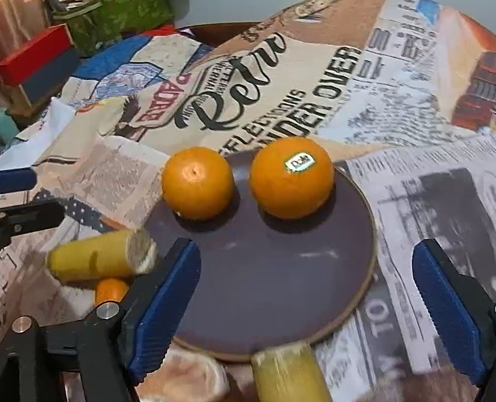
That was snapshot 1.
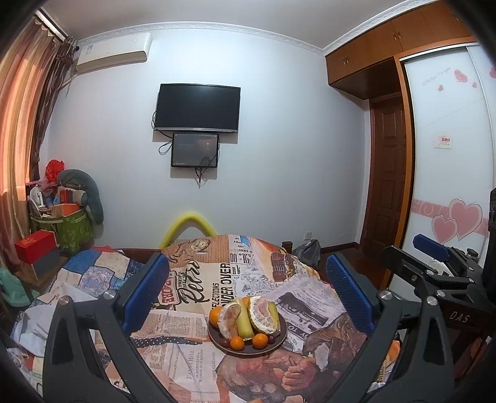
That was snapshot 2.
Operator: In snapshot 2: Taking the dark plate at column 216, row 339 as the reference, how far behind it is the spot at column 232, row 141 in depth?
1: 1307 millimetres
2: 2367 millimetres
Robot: 1
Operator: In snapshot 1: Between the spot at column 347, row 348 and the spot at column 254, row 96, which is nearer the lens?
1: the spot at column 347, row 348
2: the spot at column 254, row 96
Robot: 1
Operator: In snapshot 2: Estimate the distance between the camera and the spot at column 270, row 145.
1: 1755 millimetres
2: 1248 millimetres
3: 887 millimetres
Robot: 1
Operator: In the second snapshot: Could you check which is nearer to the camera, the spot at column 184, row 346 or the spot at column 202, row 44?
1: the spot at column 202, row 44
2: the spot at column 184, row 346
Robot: 2
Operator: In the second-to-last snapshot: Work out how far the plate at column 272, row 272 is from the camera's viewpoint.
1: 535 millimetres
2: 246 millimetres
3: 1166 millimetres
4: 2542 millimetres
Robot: 2
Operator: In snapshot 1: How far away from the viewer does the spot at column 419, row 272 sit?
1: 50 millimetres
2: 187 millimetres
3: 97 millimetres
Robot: 3
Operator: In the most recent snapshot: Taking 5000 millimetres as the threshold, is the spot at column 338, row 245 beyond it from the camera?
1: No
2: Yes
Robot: 1
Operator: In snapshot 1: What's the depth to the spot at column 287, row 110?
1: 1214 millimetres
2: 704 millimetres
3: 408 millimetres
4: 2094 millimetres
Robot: 3
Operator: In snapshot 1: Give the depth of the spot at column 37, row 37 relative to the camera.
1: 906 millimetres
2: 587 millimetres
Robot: 1
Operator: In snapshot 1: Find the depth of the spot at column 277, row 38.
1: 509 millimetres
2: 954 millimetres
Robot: 1
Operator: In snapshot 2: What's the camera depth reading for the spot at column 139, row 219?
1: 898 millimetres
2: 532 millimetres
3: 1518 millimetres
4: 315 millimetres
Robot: 3
